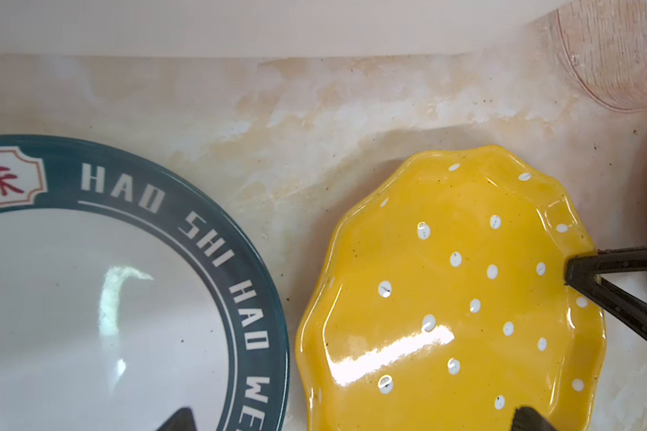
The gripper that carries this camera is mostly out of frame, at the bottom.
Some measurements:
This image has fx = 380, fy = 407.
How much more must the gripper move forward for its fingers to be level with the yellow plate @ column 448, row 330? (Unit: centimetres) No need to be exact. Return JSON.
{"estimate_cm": 10}
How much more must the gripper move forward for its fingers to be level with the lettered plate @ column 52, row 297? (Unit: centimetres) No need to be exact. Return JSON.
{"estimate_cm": 6}
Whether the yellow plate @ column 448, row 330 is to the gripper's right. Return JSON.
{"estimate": true}
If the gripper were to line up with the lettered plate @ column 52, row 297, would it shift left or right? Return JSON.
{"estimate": "left"}
